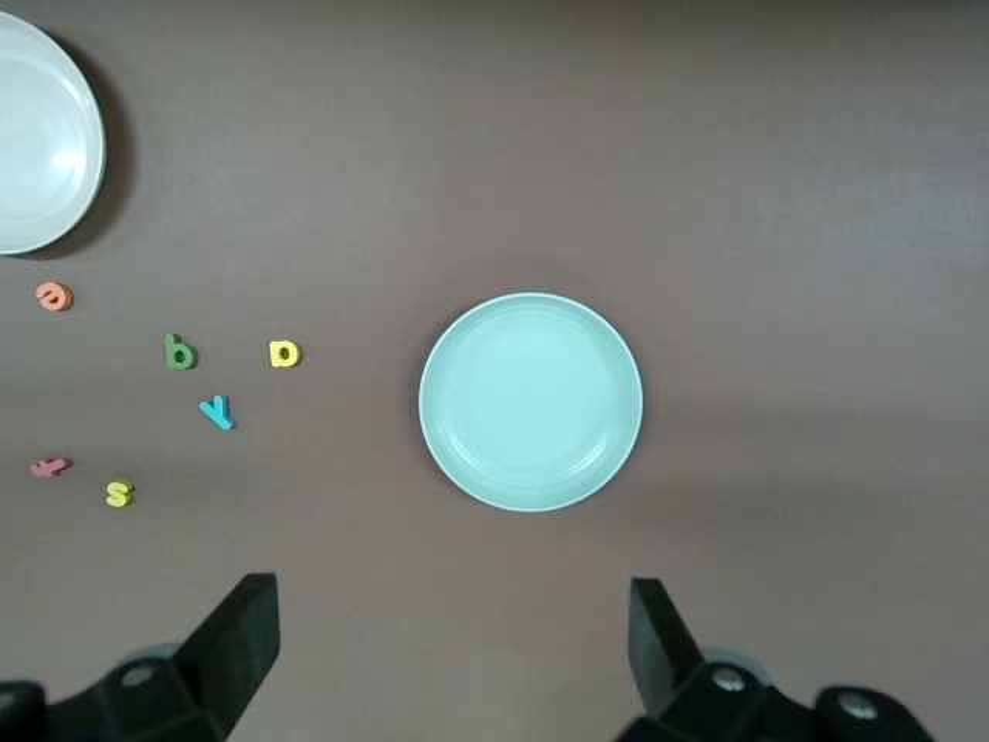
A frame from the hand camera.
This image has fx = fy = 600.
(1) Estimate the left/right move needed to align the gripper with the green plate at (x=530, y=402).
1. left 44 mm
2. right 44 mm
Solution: 2
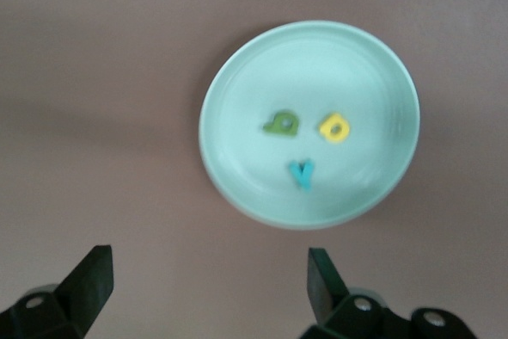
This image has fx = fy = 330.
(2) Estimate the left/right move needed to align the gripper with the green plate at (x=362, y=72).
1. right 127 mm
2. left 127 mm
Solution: 1
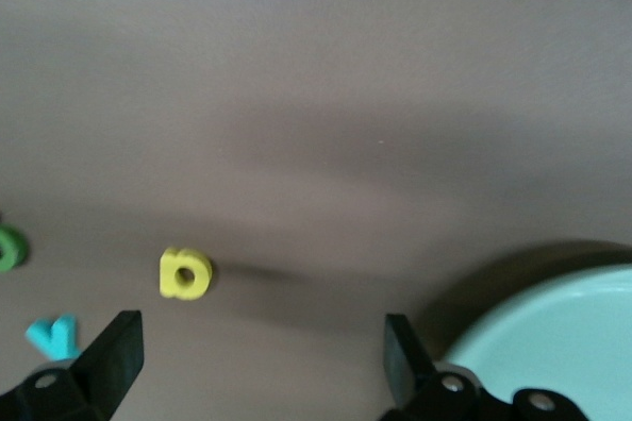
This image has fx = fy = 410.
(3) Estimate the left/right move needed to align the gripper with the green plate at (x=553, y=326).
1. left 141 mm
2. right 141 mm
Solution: 2
